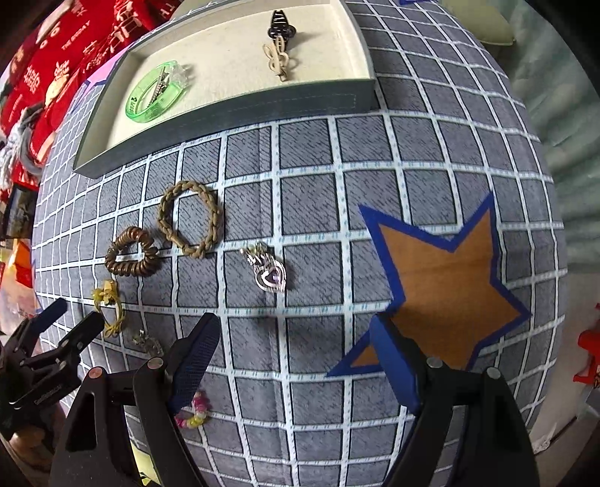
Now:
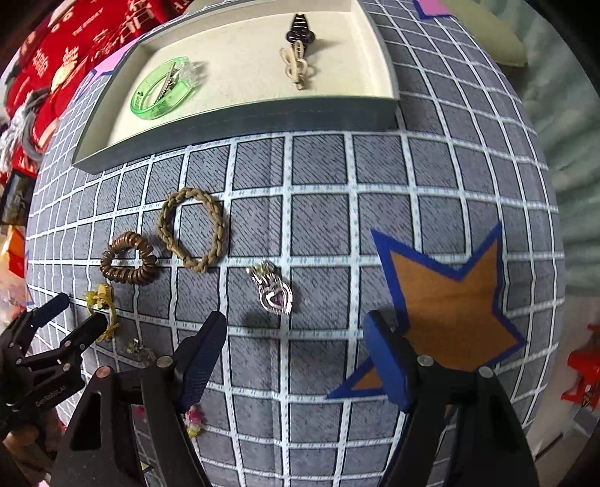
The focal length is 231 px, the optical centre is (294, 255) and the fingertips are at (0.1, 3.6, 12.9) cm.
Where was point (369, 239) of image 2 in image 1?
[357, 214]
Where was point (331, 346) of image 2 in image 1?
[327, 322]
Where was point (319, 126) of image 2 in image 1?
[303, 113]
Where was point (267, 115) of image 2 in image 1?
[253, 106]
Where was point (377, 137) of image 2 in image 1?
[360, 118]
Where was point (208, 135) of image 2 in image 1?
[200, 131]
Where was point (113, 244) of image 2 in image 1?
[116, 241]
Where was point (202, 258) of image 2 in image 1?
[199, 244]
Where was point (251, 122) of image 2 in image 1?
[238, 115]
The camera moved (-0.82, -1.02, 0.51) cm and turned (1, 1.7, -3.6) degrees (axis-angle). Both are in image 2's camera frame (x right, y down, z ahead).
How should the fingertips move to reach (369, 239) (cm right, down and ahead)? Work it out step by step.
Match in image 1: (357, 214)
Lens distortion: small
Without the rotation = (357, 214) rotated by (-1, -1.7, 3.6) degrees = (352, 222)
Parallax in x = 352 - 369 = -17 px
Pixels from centre = 352 - 294 = 58 px
Depth = (focal length · move right - pixels from centre · move ahead) / parallax = (231 · (-0.82) - 58 · 0.51) / (-17) = (-189.42 - 29.58) / (-17) = -219 / (-17) = 12.9 cm
Right of the camera ≈ 4.4 cm
Down from the camera ≈ -0.9 cm
Offset = (right, down, depth) - fingertips = (4.4, -0.9, 12.9) - (0.1, 3.6, 12.9) = (4.3, -4.5, 0.0) cm
Would the fingertips close on that exact spot? no
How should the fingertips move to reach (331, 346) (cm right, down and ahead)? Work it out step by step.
Match in image 1: (327, 322)
Lens distortion: too large to triangulate
Depth ≈ 12.3 cm
Right of the camera ≈ 2.1 cm
Down from the camera ≈ 5.2 cm
Offset = (right, down, depth) - fingertips = (2.1, 5.2, 12.3) - (0.1, 3.6, 12.9) = (2.0, 1.6, -0.6) cm
Would the fingertips close on that exact spot? maybe
